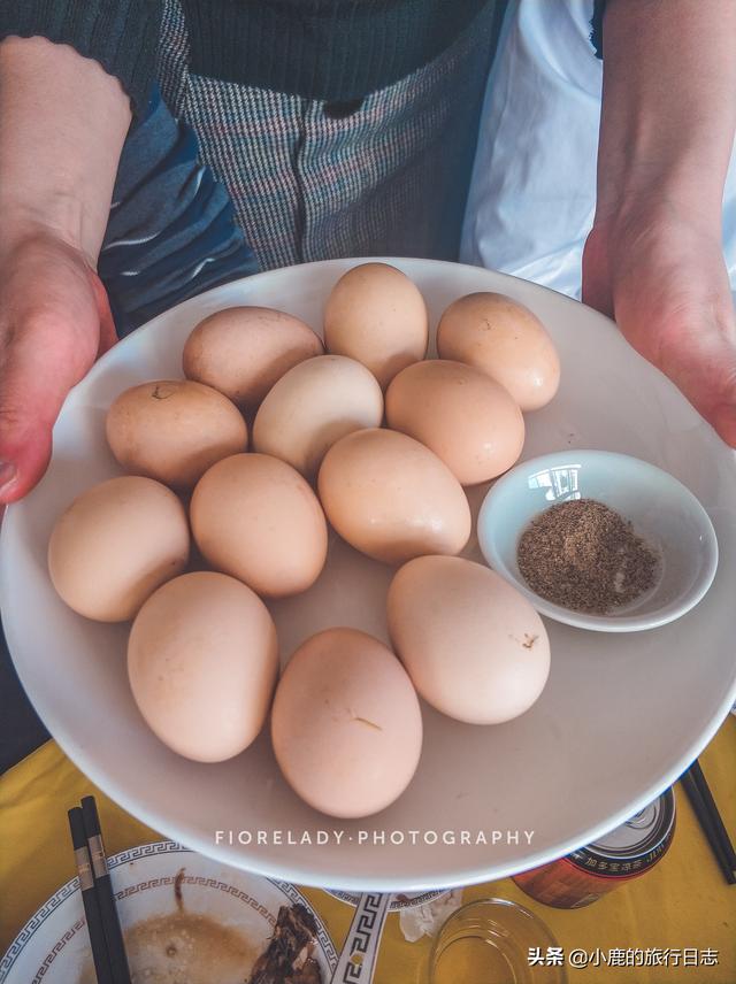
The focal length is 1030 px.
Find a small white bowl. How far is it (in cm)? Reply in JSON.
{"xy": [625, 497], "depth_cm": 40.9}
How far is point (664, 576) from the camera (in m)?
0.39
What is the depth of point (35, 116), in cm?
46.6
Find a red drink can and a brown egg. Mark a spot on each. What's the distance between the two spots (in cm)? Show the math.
Red drink can: at (605, 860), depth ≈ 38.4 cm
Brown egg: at (204, 666), depth ≈ 32.7 cm
Gap across the image ≈ 16.2 cm
Depth gap = 38.4 - 32.7 = 5.7 cm
Straight-line distance = sqrt(gap across the image^2 + depth gap^2) = sqrt(16.2^2 + 5.7^2) = 17.2 cm
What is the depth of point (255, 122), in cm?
53.1
